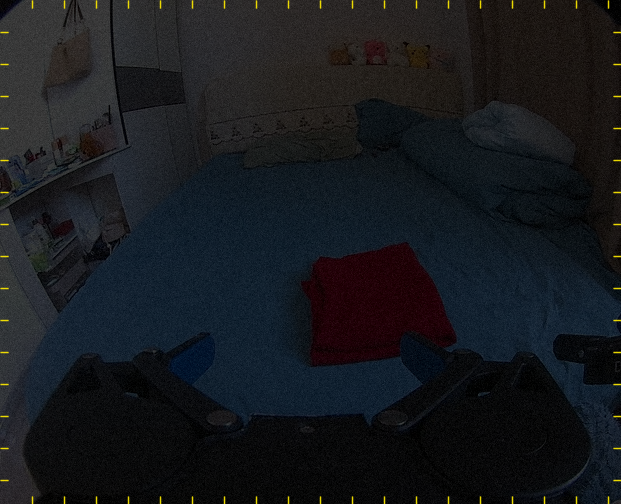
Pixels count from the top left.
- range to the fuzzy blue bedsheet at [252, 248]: 700 mm
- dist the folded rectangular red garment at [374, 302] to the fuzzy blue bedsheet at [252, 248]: 355 mm
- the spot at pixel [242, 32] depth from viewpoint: 1542 mm
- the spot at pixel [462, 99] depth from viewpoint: 1601 mm
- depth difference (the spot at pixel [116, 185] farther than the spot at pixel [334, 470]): 1019 mm
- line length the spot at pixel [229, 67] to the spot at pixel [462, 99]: 1704 mm
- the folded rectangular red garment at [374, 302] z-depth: 472 mm
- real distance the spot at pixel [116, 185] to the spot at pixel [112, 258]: 569 mm
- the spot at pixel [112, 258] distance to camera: 726 mm
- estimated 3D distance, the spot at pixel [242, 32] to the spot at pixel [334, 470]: 2380 mm
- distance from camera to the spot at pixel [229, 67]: 1671 mm
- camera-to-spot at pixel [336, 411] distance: 324 mm
